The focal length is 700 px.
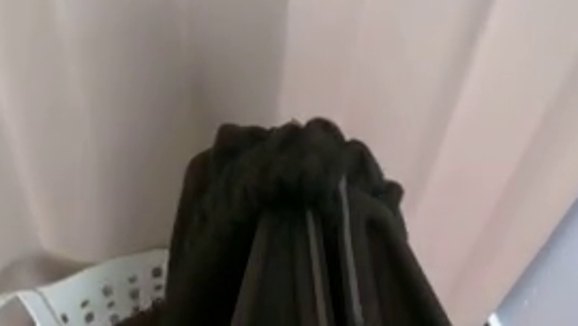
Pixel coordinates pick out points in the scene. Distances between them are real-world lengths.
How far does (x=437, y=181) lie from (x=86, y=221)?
417mm

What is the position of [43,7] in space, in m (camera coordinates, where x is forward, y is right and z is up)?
(0.586, -0.202, 0.126)

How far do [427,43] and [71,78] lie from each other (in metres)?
0.33

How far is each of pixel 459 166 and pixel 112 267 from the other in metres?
0.45

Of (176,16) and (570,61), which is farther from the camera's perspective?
(570,61)

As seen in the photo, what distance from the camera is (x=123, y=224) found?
0.83m

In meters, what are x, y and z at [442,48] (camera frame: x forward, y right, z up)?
(0.670, 0.142, 0.105)

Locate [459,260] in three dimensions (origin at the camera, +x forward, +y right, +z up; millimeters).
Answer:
(1004, 244, -141)

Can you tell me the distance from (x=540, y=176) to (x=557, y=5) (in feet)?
0.89

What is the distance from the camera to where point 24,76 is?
2.173ft

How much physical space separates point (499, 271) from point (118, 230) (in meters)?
0.56

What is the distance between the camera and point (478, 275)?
3.414 feet

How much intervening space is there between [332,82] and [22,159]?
1.163ft

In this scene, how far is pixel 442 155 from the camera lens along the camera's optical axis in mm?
791

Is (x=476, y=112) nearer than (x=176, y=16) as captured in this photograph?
No

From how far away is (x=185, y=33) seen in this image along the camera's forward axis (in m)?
0.63

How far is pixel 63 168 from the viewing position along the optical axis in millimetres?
757

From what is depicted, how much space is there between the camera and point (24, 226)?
847mm

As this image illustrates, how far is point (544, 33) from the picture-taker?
0.68 metres

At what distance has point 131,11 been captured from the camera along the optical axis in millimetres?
605
